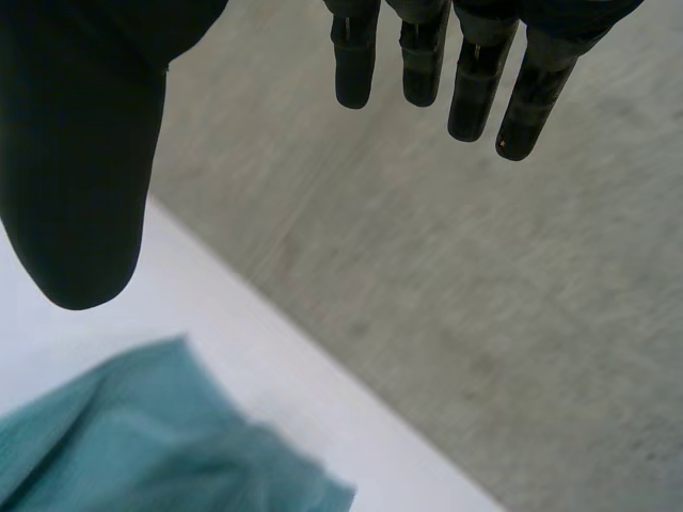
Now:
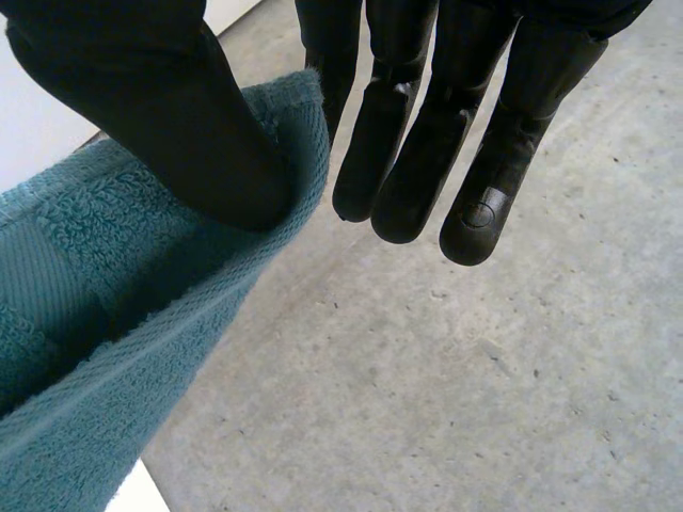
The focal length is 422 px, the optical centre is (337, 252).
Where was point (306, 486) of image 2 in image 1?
[436, 290]
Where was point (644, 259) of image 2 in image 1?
out of view
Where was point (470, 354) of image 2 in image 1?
[593, 115]
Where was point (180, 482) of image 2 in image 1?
[312, 315]
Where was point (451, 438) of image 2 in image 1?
[584, 209]
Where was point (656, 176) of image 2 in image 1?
out of view
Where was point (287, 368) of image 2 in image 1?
[389, 184]
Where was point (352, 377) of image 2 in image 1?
[461, 174]
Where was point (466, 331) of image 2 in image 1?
[586, 89]
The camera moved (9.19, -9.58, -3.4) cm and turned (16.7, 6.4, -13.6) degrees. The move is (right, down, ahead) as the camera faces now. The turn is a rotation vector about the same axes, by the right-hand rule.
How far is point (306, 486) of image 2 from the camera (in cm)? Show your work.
In image 1: (436, 290)
Lens distortion: small
Without the rotation = (436, 290) rotated by (-16.7, -6.4, 13.6) degrees = (366, 437)
Disparity in x = 366 - 306 = 60 px
Pixels from centre = 366 - 337 = 29 px
Depth = (focal length * move right - pixels from centre * move ahead) / disparity = (422 * 9.19 - 29 * (-3.4)) / 60 = (3878.18 - (-98.6)) / 60 = 3976.78 / 60 = 66.3 cm
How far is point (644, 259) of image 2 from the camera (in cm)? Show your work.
In image 1: out of view, so can't triangulate
Estimated depth: about 66.6 cm
